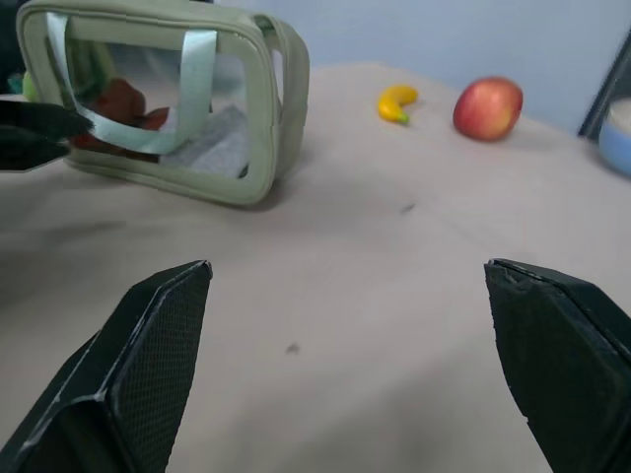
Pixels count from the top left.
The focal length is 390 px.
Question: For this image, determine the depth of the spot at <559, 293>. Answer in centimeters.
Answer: 7

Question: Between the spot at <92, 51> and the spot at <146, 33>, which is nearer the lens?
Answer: spot at <146, 33>

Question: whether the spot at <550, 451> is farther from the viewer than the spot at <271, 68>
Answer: nope

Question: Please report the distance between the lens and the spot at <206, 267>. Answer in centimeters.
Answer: 10

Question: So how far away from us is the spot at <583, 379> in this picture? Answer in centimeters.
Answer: 6

